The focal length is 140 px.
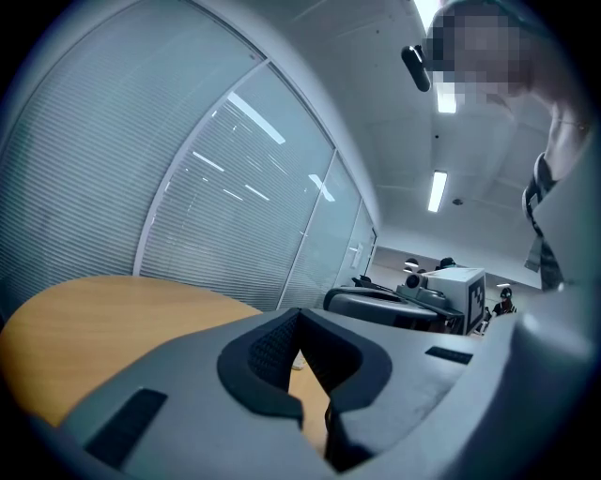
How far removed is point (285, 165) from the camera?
101.1 centimetres

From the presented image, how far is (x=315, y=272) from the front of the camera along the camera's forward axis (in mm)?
1652

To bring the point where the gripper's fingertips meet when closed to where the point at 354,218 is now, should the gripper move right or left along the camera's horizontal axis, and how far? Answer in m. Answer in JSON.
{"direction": "right", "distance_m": 0.889}

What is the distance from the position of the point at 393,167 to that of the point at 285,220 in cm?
295.0

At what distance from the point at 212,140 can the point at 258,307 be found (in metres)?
1.240

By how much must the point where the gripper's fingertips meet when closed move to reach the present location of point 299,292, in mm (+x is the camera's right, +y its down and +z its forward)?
(-13, 517, 1395)

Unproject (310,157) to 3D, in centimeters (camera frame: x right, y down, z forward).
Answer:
(9.9, -77.6, 118.8)

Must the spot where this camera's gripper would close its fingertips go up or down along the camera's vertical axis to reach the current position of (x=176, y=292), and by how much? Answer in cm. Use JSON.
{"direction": "down", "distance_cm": 18.9}

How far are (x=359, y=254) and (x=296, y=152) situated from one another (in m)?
2.363

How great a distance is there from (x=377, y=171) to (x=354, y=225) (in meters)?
1.603

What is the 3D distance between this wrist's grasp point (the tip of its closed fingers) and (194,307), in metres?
0.640

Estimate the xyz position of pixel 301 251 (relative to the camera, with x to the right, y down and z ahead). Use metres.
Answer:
(0.023, 0.103, 1.380)

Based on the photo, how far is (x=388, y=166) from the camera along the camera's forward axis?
258.5cm

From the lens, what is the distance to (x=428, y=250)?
3.150 m

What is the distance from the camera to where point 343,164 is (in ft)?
5.344

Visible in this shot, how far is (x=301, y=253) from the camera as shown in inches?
54.55

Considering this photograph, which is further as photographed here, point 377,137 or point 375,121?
point 377,137

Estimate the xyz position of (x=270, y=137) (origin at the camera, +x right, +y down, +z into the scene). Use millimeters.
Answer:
(-202, -737, 861)

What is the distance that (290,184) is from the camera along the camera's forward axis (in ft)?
3.599

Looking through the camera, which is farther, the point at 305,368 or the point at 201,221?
the point at 201,221

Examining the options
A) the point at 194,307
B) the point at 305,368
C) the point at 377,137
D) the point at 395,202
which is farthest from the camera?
the point at 395,202

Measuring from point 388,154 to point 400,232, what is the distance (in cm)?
228.3

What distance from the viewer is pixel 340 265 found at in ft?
7.109

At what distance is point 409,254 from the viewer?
3478 millimetres

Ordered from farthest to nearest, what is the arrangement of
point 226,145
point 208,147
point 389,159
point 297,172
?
point 389,159 > point 297,172 > point 226,145 > point 208,147

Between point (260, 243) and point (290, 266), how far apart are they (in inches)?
16.56

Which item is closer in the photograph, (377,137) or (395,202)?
(377,137)
